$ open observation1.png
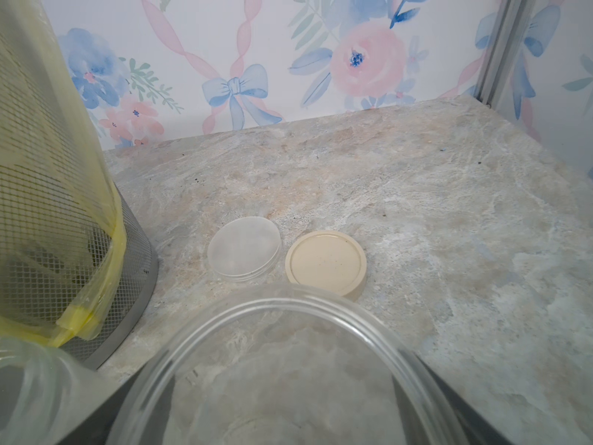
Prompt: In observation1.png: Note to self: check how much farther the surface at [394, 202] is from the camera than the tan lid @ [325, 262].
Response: 0.071 meters

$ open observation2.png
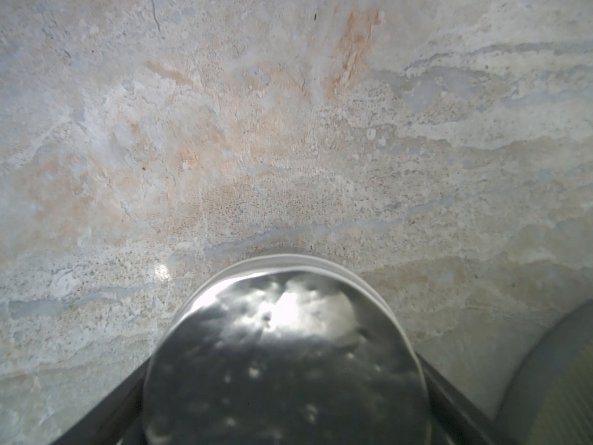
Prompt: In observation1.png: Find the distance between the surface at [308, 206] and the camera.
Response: 0.338 meters

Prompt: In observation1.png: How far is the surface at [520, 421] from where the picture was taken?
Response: 0.163 meters

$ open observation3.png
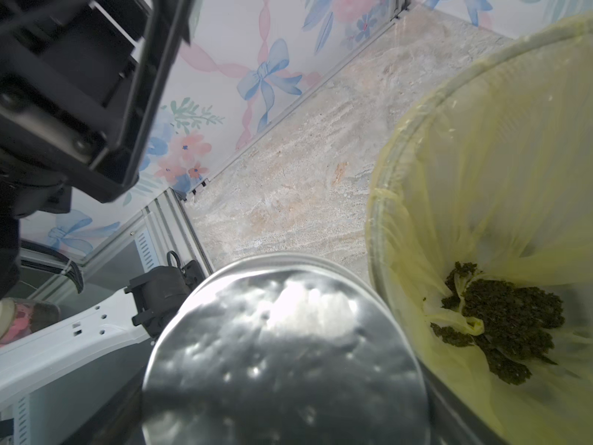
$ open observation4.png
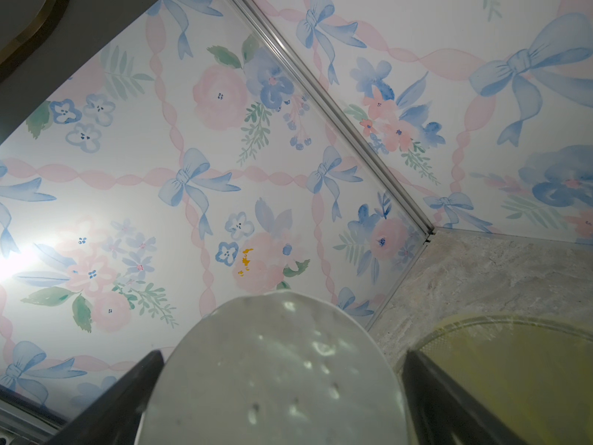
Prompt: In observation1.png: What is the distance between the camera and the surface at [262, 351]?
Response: 0.208 meters

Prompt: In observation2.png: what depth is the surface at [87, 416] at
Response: 0.063 meters

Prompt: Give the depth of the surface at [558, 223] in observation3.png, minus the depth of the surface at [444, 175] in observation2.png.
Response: 0.090 meters

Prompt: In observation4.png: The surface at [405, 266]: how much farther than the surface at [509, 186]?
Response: 0.332 meters

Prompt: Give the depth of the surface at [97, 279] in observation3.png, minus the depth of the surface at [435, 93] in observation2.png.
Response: 0.424 meters

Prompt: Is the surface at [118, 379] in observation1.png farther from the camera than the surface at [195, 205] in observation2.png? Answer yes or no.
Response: yes

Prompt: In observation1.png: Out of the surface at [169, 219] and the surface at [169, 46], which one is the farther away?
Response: the surface at [169, 46]

